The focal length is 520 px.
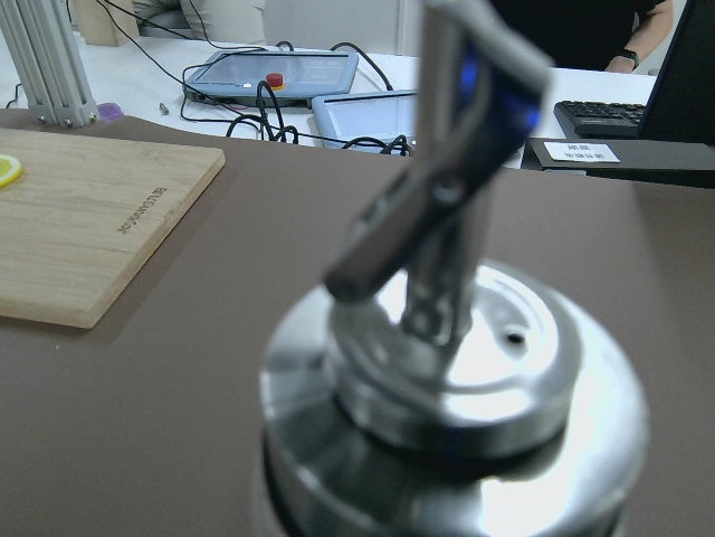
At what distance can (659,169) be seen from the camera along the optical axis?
60.6 cm

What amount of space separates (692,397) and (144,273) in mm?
374

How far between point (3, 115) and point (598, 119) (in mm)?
825

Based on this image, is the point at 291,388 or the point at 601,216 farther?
the point at 601,216

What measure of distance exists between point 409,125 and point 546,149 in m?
0.222

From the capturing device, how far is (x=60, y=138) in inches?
20.79

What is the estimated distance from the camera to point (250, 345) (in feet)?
1.097

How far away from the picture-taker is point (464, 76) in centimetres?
10.1

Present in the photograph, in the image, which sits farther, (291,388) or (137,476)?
(137,476)

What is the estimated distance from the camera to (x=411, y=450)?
0.124 meters

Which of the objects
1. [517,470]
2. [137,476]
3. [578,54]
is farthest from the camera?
[578,54]

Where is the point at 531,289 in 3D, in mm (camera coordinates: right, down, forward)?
(50, 7, 151)

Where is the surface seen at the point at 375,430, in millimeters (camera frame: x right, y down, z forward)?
(4, 40, 127)

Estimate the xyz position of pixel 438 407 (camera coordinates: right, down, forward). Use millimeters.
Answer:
(18, 33, 120)

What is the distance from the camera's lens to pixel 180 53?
3.767 ft

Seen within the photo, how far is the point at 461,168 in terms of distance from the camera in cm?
10.7

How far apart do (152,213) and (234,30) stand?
44.22 inches

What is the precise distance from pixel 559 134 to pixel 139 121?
62.8 centimetres

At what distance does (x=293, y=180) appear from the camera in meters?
0.502

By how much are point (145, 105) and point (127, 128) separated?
1.285 ft

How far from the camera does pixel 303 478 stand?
126 millimetres

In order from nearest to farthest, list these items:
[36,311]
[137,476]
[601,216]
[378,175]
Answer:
[137,476] → [36,311] → [601,216] → [378,175]

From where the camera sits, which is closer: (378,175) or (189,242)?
(189,242)
